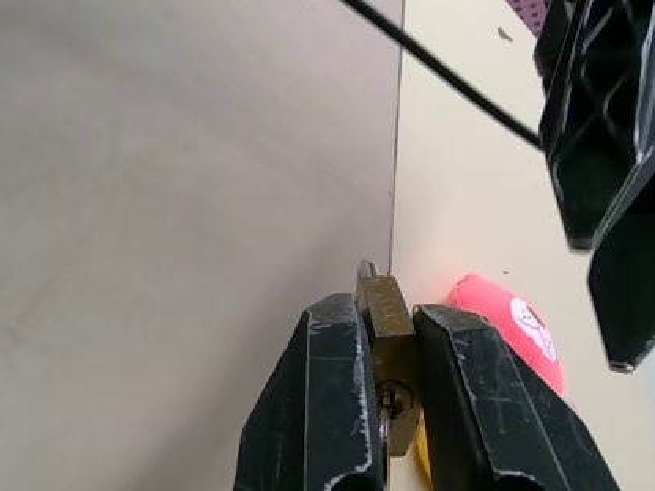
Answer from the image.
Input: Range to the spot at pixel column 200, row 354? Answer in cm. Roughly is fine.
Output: It's 24 centimetres away.
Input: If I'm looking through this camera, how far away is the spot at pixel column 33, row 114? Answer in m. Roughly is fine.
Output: Maybe 0.23 metres.
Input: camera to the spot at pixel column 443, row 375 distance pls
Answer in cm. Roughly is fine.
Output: The depth is 7 centimetres.
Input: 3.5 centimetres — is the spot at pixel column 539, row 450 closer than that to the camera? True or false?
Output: False
